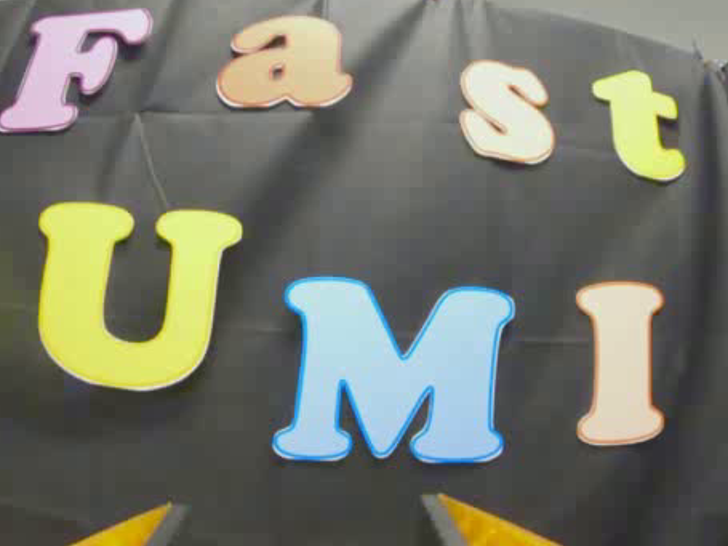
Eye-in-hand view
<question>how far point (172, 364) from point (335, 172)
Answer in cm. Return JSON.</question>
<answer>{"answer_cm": 43.5}</answer>
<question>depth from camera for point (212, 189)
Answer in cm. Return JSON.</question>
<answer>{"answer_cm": 79.9}</answer>
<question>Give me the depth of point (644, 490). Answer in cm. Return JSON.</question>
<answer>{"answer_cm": 66.6}</answer>
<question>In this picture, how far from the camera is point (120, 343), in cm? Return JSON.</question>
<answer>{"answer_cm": 72.0}</answer>
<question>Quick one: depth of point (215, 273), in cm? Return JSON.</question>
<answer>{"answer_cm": 76.1}</answer>
